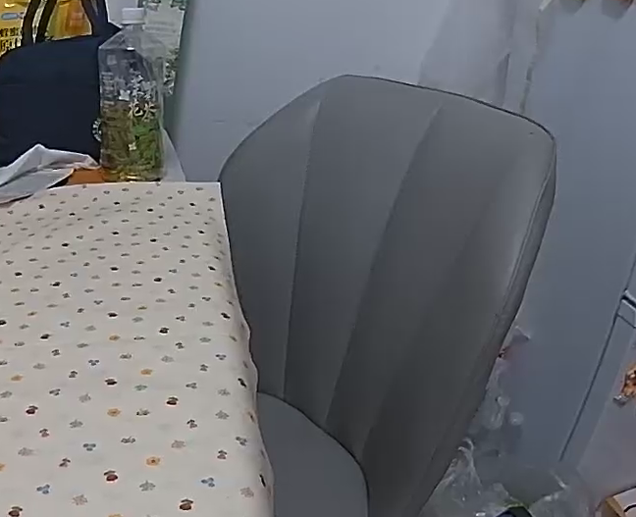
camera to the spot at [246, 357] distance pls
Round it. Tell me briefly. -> Close to 45cm.
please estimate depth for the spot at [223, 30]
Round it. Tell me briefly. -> Looks like 112cm.
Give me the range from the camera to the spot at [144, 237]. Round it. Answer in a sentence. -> It's about 60cm away.
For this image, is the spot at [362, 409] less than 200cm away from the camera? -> Yes
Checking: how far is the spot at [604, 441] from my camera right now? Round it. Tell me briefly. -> 109cm or so.
